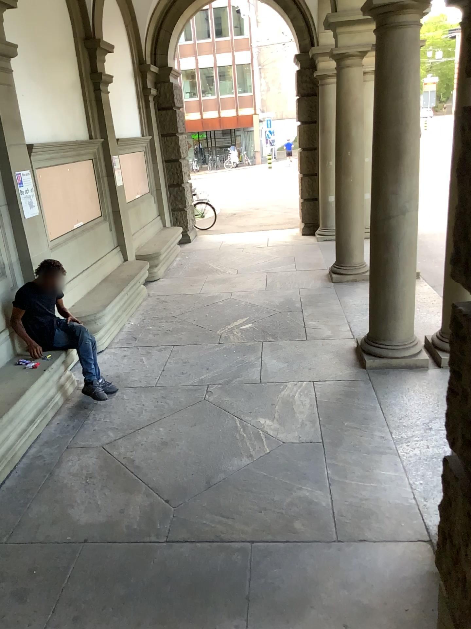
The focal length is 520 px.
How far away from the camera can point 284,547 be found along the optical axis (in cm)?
289

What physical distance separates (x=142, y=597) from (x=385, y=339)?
127 inches

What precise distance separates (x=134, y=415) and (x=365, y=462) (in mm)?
1931

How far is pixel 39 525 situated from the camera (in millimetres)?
3195

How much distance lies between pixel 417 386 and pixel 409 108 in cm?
234

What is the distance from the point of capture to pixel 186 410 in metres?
4.41

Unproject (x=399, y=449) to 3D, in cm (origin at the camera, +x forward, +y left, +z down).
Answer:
(365, -116, 99)

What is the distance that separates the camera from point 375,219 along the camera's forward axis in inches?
190

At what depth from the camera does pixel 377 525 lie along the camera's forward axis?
2992 mm

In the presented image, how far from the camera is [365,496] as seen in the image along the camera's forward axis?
127 inches

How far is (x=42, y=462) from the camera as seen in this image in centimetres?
382

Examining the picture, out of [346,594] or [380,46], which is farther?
[380,46]

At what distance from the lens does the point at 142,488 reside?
3461 mm

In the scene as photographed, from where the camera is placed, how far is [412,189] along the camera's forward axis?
14.5 feet

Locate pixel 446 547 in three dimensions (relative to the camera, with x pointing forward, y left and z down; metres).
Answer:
(1.62, -0.66, 0.75)

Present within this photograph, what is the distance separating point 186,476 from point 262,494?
0.55m

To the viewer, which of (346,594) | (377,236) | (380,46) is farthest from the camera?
(377,236)

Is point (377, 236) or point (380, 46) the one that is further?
point (377, 236)

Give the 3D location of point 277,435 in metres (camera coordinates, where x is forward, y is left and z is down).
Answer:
(3.97, -0.33, 0.97)

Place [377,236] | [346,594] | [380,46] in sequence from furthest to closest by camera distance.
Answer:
[377,236] → [380,46] → [346,594]

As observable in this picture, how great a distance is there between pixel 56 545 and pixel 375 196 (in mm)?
3771

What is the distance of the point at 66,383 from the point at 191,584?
8.43 ft
